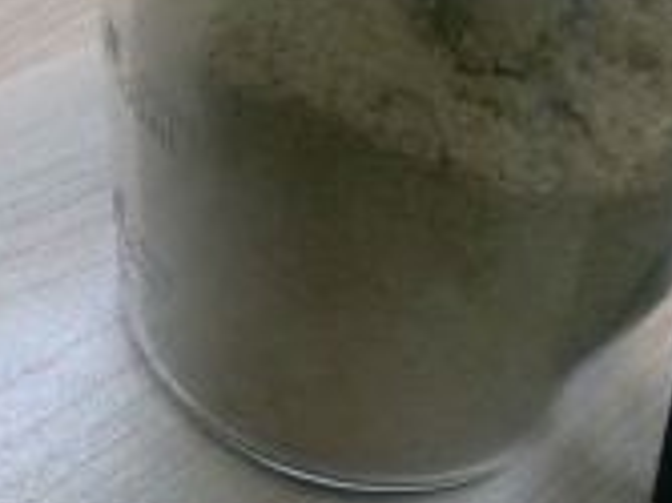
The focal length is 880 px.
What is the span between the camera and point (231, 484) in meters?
0.111

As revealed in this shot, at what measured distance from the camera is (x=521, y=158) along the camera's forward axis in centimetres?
7.1

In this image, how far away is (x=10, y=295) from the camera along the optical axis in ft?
0.407

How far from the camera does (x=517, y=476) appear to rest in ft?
0.391

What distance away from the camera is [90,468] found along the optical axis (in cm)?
11.0

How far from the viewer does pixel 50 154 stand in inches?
5.62

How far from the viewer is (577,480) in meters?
0.117
